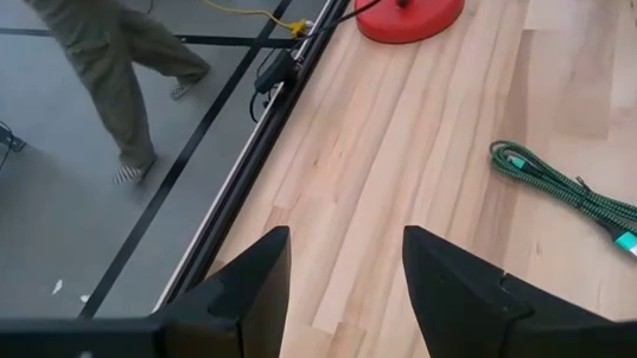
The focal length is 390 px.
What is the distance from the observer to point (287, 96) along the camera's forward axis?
501 millimetres

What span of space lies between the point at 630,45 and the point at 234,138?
5.055ft

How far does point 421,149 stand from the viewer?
416 mm

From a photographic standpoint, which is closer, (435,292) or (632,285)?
(435,292)

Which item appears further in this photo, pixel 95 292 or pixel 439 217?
pixel 95 292

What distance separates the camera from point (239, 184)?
0.45 metres

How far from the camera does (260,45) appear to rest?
2095 mm

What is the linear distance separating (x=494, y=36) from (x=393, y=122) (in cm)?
17.2

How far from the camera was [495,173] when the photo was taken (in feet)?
1.23

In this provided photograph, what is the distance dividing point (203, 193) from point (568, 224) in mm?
1495

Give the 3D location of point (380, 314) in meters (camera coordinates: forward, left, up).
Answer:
(0.338, -0.054, -0.120)

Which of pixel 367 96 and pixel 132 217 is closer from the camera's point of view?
pixel 367 96

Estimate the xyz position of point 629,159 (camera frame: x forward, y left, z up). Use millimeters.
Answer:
(345, -281, 18)

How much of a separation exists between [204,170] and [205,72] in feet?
2.14

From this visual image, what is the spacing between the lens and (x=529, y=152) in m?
0.36

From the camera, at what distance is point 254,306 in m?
0.07

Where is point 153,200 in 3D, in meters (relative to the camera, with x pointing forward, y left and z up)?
(1.710, 0.739, -0.098)

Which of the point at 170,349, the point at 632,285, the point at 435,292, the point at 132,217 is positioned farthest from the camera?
the point at 132,217

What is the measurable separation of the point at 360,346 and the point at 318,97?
0.31 meters

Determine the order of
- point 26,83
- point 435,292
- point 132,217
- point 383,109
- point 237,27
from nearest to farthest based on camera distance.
point 435,292, point 383,109, point 132,217, point 237,27, point 26,83

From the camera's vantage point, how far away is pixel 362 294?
1.156 ft

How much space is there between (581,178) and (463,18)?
10.45 inches

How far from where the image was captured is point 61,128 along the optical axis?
2.22 metres
